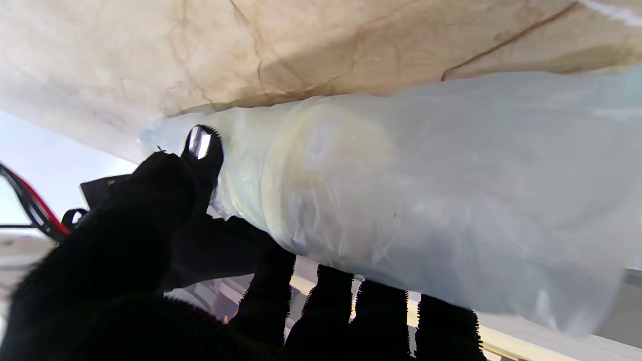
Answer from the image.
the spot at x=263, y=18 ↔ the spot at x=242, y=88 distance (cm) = 7
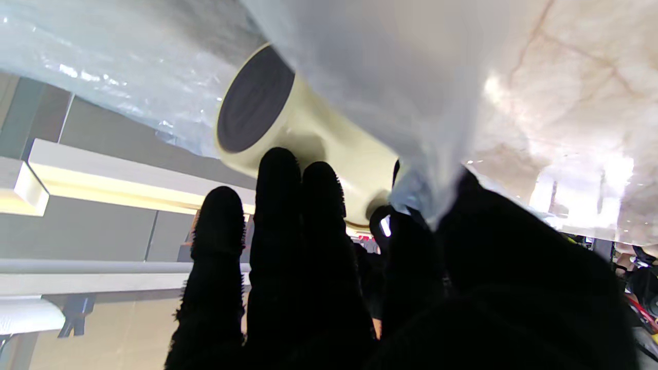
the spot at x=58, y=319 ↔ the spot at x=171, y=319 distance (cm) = 16
